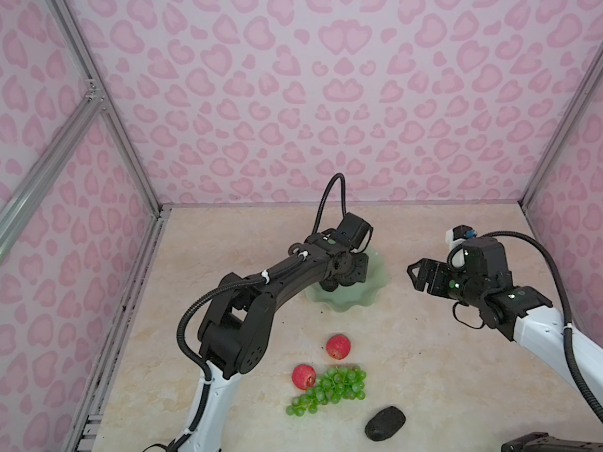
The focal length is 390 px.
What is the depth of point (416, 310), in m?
0.995
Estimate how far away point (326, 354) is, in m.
0.909
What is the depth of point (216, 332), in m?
0.578
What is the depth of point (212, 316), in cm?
58.0
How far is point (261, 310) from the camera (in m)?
0.548
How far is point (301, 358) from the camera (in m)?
0.915
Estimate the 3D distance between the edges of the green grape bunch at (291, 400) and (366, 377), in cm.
16.9
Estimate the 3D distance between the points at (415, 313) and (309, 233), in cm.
38.8
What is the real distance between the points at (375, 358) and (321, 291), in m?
0.216
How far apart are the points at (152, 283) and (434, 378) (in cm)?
76.8
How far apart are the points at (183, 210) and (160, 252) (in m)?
0.166
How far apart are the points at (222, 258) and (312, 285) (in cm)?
28.8
